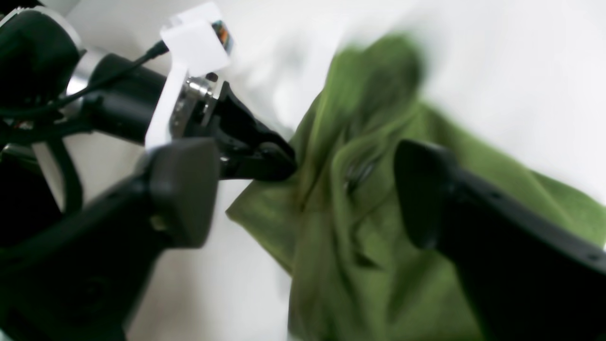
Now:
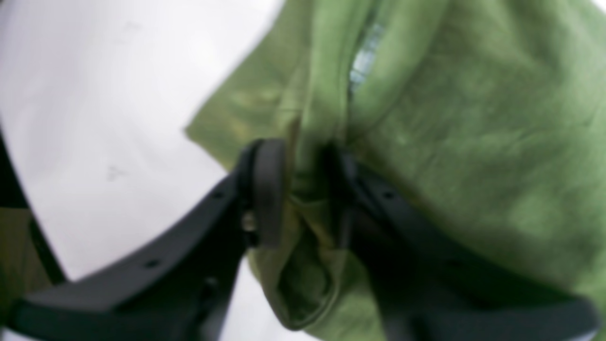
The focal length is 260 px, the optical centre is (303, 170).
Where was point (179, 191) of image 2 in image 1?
[224, 250]
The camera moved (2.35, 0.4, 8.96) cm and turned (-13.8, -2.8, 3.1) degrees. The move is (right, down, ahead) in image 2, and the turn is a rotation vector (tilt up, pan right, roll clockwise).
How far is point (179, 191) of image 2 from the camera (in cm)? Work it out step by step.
In image 1: (224, 250)
Lens distortion: small
Without the rotation = (224, 250) rotated by (13.8, 2.8, -3.1) degrees = (243, 188)
Shift in x = 243 - 179 = 64 px
Pixels from centre = 243 - 303 = -60 px
Depth = (focal length × move right - pixels from centre × move ahead) / shift = (260 × 2.35 - (-60) × 8.96) / 64 = (611 - (-537.6)) / 64 = 1148.6 / 64 = 17.9 cm
